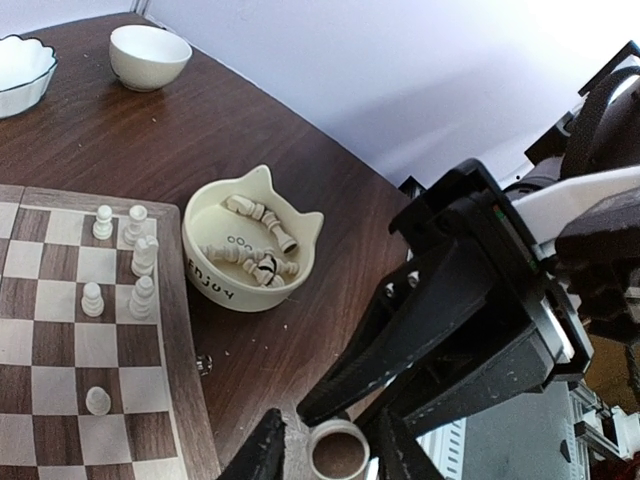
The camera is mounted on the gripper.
* **the spot at [240, 294] or the spot at [565, 33] nearer camera:** The spot at [240, 294]
* **camera depth of the spot at [84, 20]:** 15.7 inches
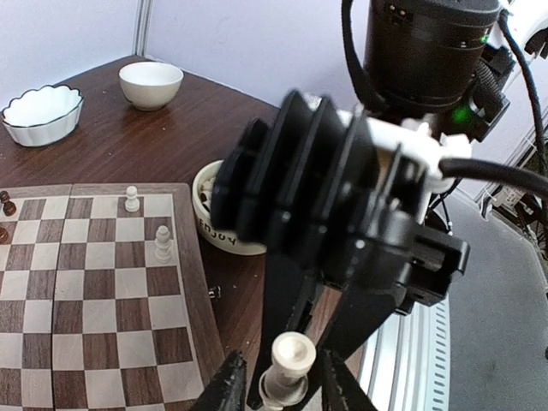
* **the spot at [43, 199] or the spot at [409, 20] nearer camera:** The spot at [409, 20]
* **camera depth of the spot at [461, 234]:** 19.8 inches
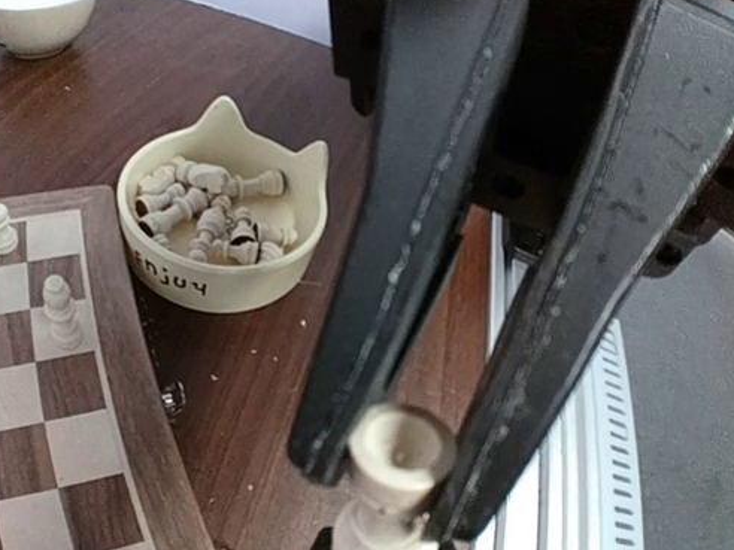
* **the spot at [552, 534] or the spot at [519, 376] nearer camera:** The spot at [519, 376]
* **camera depth of the spot at [88, 374]:** 8.0 inches
